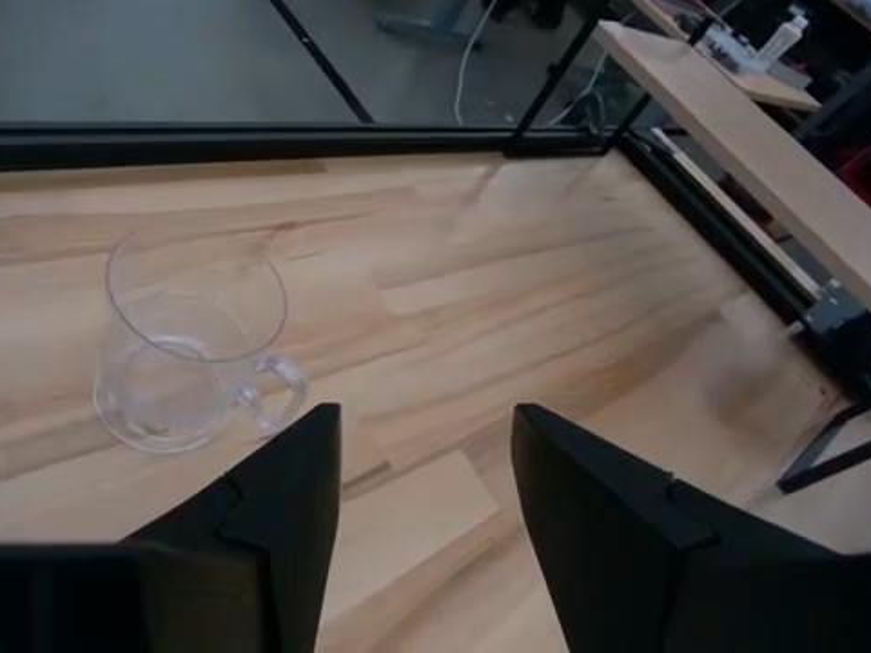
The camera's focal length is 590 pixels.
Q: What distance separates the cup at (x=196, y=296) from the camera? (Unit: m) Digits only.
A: 0.337
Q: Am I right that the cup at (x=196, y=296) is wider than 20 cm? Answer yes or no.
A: No
